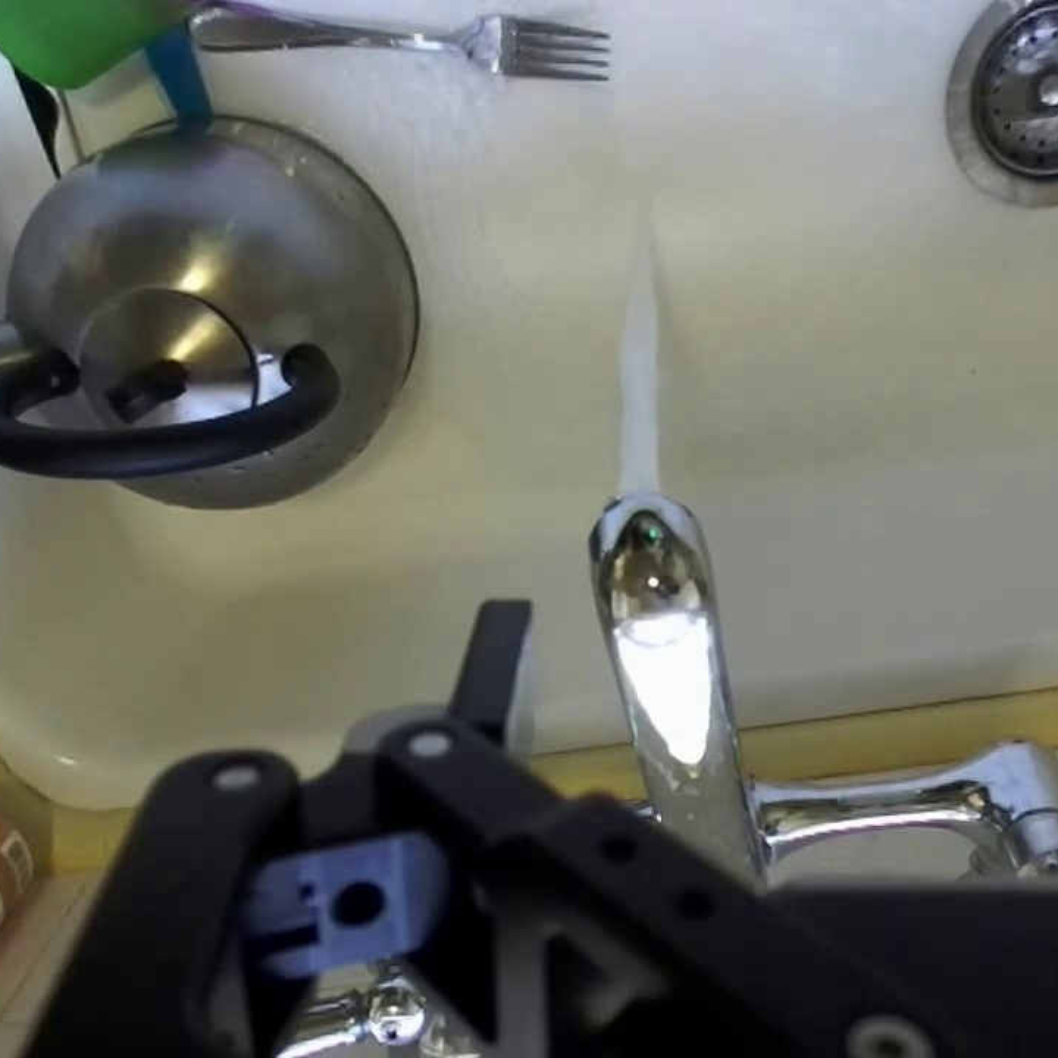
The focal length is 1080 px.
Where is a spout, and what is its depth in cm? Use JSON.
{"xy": [651, 575], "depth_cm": 24.5}
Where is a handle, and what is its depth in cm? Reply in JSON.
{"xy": [37, 450], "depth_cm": 38.9}
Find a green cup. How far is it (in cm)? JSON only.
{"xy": [90, 46], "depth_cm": 49.9}
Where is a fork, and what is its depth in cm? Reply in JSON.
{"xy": [515, 46], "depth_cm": 53.2}
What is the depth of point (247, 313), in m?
0.49
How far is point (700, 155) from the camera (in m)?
0.56
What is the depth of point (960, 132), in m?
0.55
